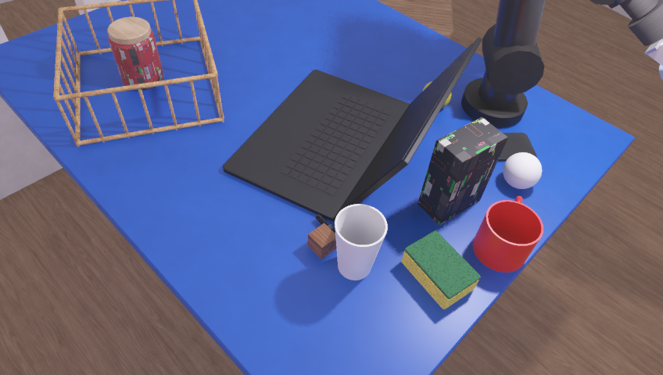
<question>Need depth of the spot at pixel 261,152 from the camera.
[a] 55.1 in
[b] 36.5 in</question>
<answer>b</answer>
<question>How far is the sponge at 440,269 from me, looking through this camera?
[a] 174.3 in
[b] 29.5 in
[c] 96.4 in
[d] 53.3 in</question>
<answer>b</answer>
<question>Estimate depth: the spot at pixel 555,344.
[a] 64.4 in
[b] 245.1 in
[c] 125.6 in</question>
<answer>a</answer>
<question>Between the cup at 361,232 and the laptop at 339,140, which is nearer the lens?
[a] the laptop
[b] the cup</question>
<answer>b</answer>
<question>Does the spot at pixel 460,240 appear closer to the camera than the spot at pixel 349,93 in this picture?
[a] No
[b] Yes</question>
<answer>b</answer>
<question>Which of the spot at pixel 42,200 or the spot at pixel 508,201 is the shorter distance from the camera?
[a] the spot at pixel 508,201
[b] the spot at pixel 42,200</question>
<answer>a</answer>
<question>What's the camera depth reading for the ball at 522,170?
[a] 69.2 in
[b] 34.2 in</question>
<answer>b</answer>
